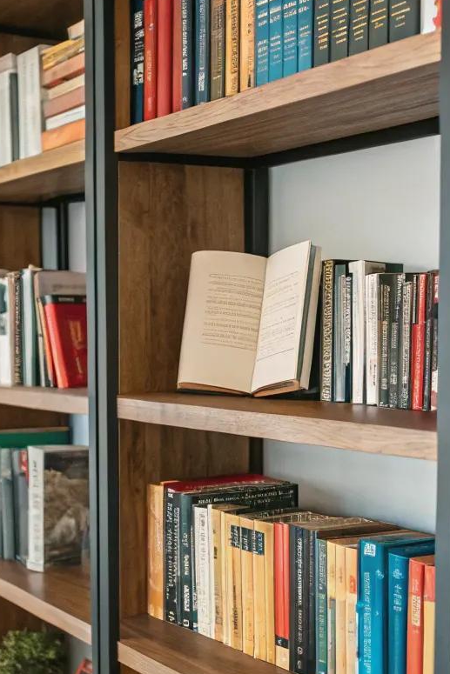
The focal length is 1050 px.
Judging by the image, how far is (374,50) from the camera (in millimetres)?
1110

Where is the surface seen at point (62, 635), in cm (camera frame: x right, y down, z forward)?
(-35, 64, 223)

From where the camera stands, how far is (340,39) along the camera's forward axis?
1252 millimetres

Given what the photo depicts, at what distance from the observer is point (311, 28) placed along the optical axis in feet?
4.25

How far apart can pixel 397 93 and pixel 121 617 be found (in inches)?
34.7

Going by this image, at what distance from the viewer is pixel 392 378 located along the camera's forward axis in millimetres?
1315

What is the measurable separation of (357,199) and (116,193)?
0.36 metres

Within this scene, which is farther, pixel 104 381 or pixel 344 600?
pixel 104 381

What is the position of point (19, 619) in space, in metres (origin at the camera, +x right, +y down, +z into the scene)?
(-0.44, 0.61, 2.23)

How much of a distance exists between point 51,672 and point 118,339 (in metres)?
0.91

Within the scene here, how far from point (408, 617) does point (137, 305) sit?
627 mm

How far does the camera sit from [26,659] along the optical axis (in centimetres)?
210

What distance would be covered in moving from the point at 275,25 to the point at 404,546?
666 mm

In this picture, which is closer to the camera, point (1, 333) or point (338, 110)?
point (338, 110)

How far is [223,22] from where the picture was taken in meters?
1.44

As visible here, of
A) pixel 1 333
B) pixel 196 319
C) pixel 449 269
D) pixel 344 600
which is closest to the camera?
pixel 449 269

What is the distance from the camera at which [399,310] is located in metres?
1.30

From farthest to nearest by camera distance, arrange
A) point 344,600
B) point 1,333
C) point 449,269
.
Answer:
1. point 1,333
2. point 344,600
3. point 449,269

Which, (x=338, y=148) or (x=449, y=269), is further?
(x=338, y=148)

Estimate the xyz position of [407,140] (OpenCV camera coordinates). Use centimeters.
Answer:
(25, -27, 149)

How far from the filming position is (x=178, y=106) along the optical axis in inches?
59.4

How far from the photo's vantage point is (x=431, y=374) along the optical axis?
1.27 meters

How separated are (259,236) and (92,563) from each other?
1.94 feet
